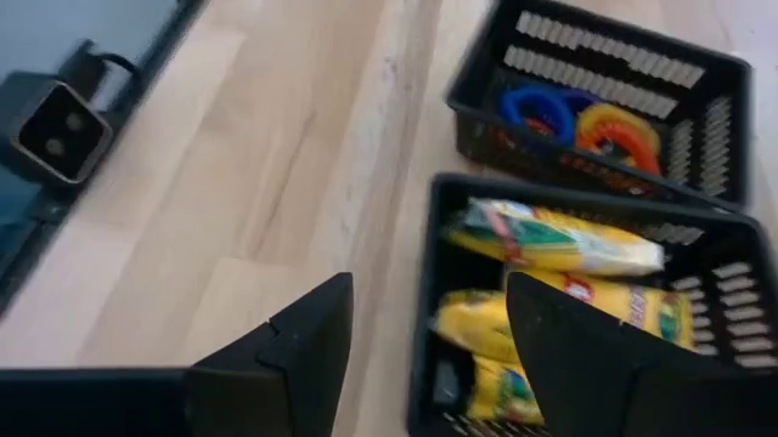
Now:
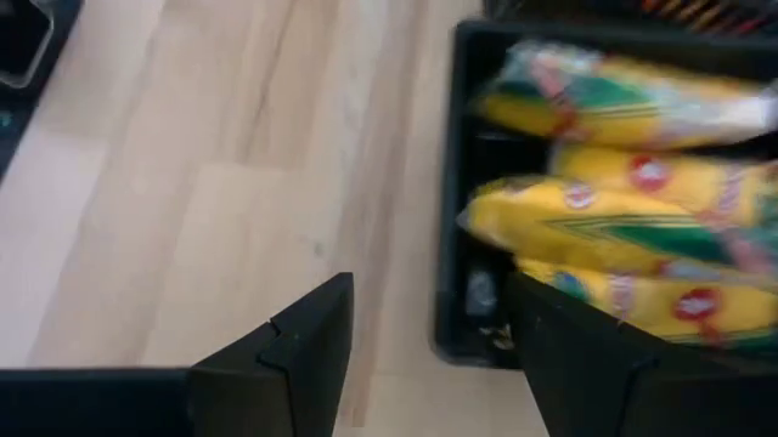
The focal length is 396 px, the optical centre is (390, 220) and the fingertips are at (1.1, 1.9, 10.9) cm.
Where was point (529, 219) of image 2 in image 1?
[484, 325]
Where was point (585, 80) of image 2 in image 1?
[526, 224]
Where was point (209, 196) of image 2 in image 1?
[223, 285]
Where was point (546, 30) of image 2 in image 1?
[499, 183]
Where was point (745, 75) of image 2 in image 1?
[636, 232]
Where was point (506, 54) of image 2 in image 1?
[468, 200]
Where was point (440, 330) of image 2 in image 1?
[412, 415]
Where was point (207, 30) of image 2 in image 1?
[235, 146]
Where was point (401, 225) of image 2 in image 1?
[382, 319]
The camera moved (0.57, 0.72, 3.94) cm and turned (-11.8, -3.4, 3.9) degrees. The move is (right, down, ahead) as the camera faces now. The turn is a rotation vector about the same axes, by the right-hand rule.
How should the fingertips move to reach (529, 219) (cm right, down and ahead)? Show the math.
Match in image 1: (484, 325)
Lens distortion: small
With the camera's turn undone = (484, 325) rotated by (11.8, 3.4, -3.9) degrees = (510, 235)
Disparity in x = 510 − 529 = -19 px
Pixels from centre = 510 − 390 = 120 px
Depth = (focal length × move right − pixels from centre × move ahead) / disparity = (396 × 0.57 − 120 × 3.94) / (-19) = (225.72 − 472.8) / (-19) = -247.08 / (-19) = 13.0 cm
Right of the camera = (x − centre x) × depth / focal length = (529 − 390) × 13.0 / 396 = 4.6 cm
Down from the camera = (y − centre y) × depth / focal length = (219 − 220) × 13.0 / 396 = 0.0 cm
Offset = (right, down, depth) − fingertips = (4.6, 0.0, 13.0) − (1.1, 1.9, 10.9) = (3.5, -1.9, 2.1) cm
Would the fingertips close on that exact spot? no
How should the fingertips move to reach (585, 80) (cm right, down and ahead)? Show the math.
Match in image 1: (526, 224)
Lens distortion: small
With the camera's turn undone = (526, 224) rotated by (11.8, 3.4, -3.9) degrees = (553, 130)
Disparity in y = 130 − 80 = 50 px
Pixels from centre = 130 − 220 = -90 px
Depth = (focal length × move down − pixels from centre × move ahead) / disparity = (396 × 0.72 − (-90) × 3.94) / 50 = (285.12 − (-354.6)) / 50 = 639.72 / 50 = 12.8 cm
Right of the camera = (x − centre x) × depth / focal length = (585 − 390) × 12.8 / 396 = 6.3 cm
Down from the camera = (y − centre y) × depth / focal length = (80 − 220) × 12.8 / 396 = -4.5 cm
Offset = (right, down, depth) − fingertips = (6.3, -4.5, 12.8) − (1.1, 1.9, 10.9) = (5.2, -6.4, 1.9) cm
Would the fingertips close on that exact spot? no
